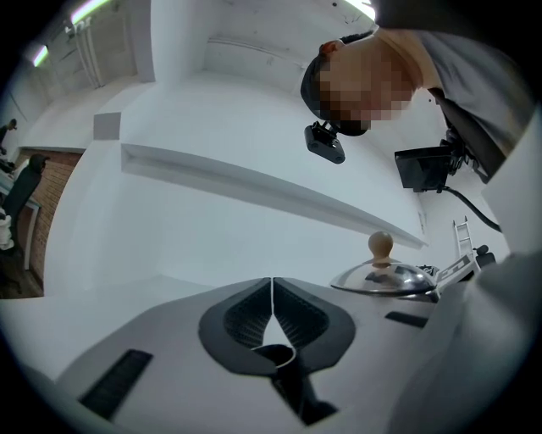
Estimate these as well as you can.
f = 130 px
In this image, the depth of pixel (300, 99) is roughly 1398 mm.
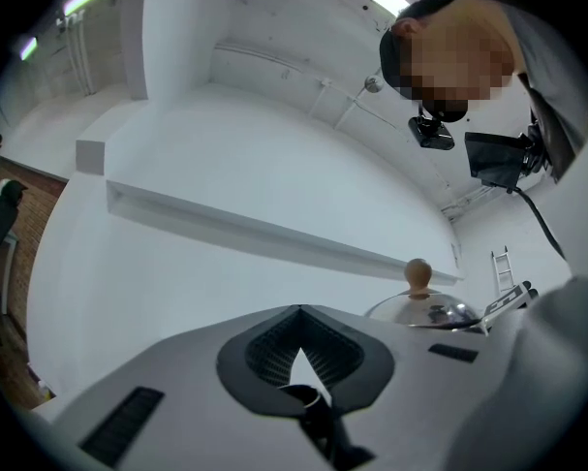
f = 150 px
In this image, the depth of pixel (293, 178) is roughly 972 mm.
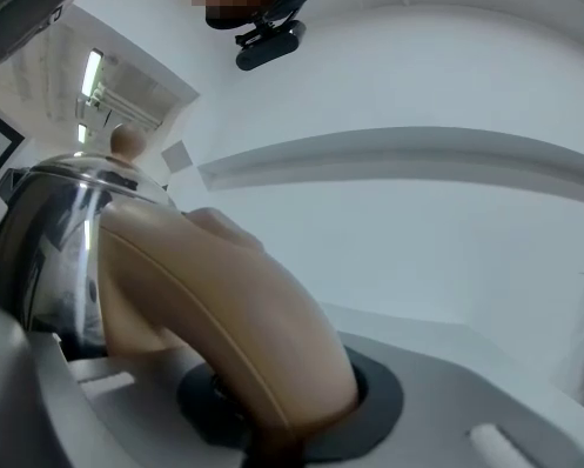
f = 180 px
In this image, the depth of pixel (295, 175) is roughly 942 mm.
